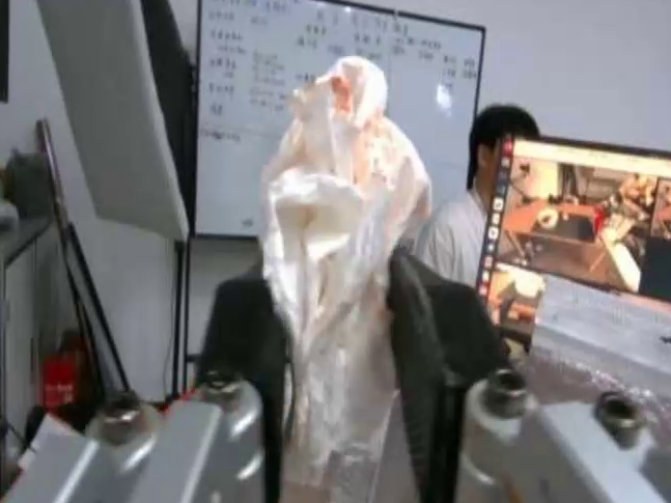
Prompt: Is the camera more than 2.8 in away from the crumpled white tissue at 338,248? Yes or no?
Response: Yes

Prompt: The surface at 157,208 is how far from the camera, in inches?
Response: I'd say 63.2 in.

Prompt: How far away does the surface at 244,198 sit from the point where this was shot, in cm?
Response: Estimated at 273.1 cm.

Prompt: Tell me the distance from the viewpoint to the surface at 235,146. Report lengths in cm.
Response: Roughly 270.3 cm from the viewpoint.

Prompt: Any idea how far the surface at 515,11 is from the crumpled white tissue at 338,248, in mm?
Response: About 3531 mm.

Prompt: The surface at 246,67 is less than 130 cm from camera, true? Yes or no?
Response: No

